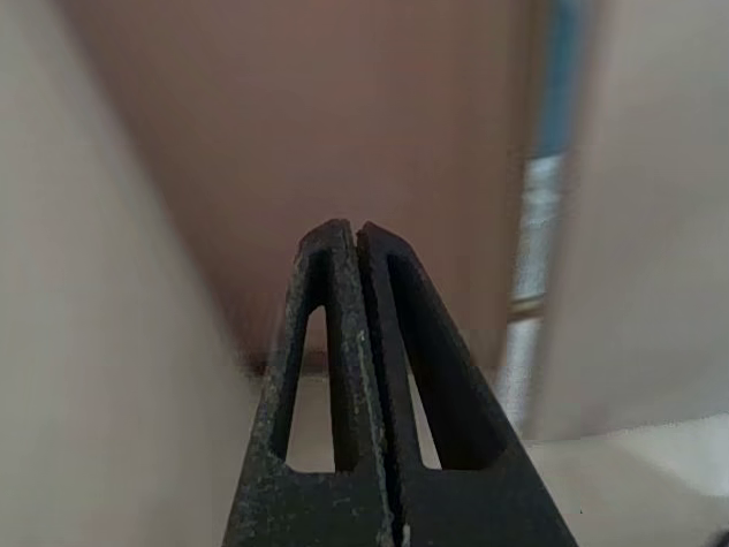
Which of pixel (218, 464) or pixel (461, 31) is the shorter distance from the camera?
That would be pixel (461, 31).

From pixel (358, 131), how far is pixel (185, 202)?
Somewhere around 18.8 centimeters.

How far apart, point to point, are pixel (215, 43) and pixel (218, 464)?
approx 36.4 centimeters

Which one is closer up, pixel (215, 43) or pixel (185, 202)?
Pretty sure it's pixel (215, 43).

